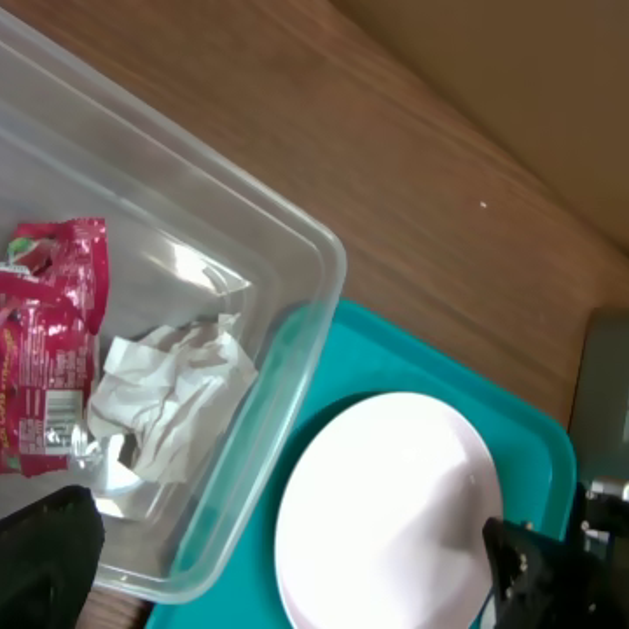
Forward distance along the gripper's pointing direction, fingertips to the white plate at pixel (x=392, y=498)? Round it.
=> 0.23 metres
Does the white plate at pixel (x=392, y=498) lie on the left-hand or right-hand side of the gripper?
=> right
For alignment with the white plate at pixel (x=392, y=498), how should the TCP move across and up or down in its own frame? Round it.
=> right by 0.01 metres, down by 0.22 metres
